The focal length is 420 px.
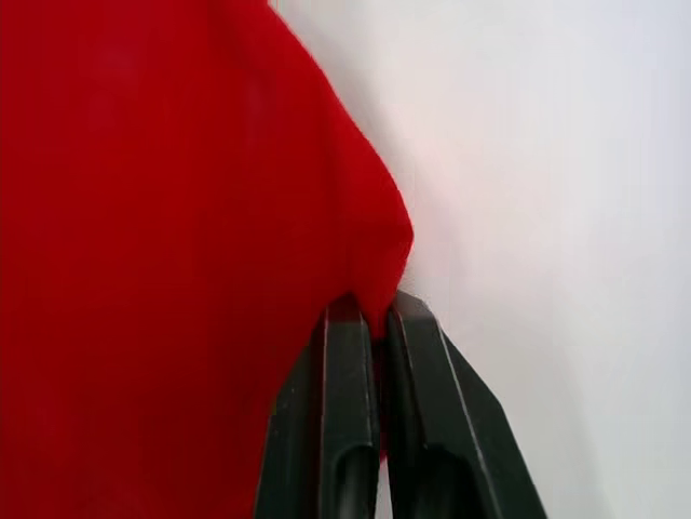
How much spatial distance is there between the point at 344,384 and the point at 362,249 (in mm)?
33

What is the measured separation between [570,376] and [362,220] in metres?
0.062

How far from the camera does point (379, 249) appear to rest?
0.085m

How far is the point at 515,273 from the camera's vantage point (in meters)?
0.100

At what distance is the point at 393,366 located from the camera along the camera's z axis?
0.224 feet

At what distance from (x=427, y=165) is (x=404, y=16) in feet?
0.129

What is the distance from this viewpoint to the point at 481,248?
0.329 feet

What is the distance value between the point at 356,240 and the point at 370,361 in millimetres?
30

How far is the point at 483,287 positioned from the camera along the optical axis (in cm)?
10.0

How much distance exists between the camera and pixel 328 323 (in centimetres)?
7.3

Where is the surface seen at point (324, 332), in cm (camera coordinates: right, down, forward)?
(-0.3, 1.3, 7.2)

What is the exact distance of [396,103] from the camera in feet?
0.337

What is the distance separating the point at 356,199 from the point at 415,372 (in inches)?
1.57

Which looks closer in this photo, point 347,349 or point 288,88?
point 347,349

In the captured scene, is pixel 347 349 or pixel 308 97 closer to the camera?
pixel 347 349

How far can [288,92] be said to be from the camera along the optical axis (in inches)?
3.74

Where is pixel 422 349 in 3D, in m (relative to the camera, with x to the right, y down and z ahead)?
(0.012, 0.014, 0.067)

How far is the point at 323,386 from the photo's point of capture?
62mm

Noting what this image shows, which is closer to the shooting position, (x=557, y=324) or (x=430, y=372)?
(x=430, y=372)

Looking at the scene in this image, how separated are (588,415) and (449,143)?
0.236 feet

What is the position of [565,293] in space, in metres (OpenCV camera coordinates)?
(0.053, 0.008, 0.100)
